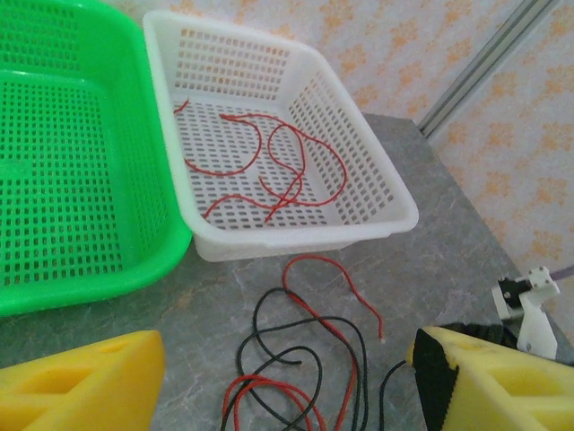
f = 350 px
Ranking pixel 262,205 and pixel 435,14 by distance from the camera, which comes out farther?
It would be pixel 435,14.

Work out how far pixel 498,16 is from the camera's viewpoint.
622 millimetres, roughly.

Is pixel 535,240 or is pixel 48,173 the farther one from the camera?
The more distant is pixel 535,240.

